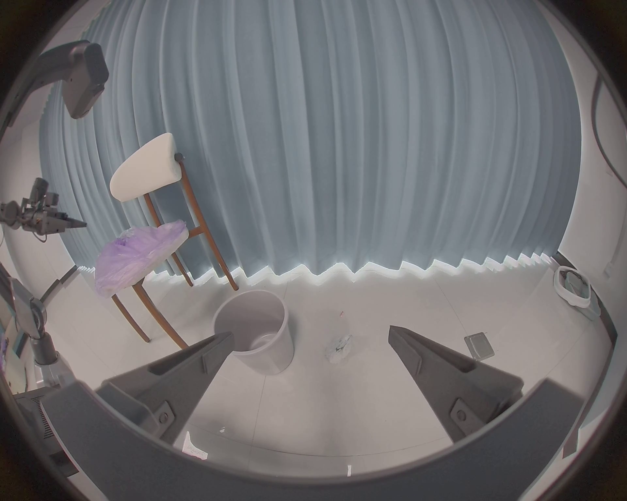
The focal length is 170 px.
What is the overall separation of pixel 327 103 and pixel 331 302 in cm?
82.4

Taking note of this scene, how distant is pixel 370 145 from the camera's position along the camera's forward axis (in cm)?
56.7

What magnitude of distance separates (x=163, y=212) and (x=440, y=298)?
1478mm

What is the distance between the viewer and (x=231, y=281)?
824mm

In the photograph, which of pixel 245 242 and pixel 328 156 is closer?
pixel 328 156

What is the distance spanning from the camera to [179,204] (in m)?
0.660

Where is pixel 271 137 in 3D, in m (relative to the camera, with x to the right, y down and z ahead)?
(-0.162, -0.447, 0.579)

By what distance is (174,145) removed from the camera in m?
0.450

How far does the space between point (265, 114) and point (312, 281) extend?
774 mm

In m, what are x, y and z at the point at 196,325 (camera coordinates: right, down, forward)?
(-0.521, 0.329, 0.630)

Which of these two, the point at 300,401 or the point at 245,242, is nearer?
the point at 300,401

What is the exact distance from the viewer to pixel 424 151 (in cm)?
54.8

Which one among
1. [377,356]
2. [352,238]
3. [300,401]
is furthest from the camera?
[352,238]

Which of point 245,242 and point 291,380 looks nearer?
point 291,380

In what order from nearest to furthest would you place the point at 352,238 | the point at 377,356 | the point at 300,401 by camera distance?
the point at 300,401
the point at 377,356
the point at 352,238

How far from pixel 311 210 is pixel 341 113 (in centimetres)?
40.8

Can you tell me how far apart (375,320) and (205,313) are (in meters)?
0.762

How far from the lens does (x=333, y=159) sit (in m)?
0.638

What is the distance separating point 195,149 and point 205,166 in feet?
0.340

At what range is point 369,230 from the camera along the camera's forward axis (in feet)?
2.547

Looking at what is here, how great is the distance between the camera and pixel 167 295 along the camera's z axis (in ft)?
2.589

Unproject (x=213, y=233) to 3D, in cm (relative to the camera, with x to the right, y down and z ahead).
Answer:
(-47.7, -9.2, 74.8)

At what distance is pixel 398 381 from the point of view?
1.432ft
